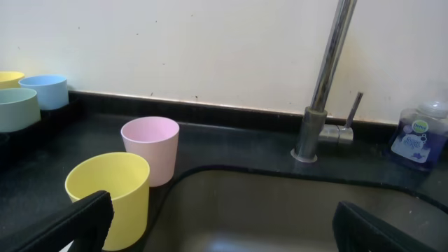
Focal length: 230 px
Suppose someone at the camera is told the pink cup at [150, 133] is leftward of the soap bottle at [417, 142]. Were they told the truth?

Yes.

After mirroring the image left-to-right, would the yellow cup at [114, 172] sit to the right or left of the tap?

Right.

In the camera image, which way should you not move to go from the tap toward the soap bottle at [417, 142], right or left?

Left.

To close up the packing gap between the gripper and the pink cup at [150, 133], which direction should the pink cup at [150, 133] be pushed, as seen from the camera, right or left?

Right.

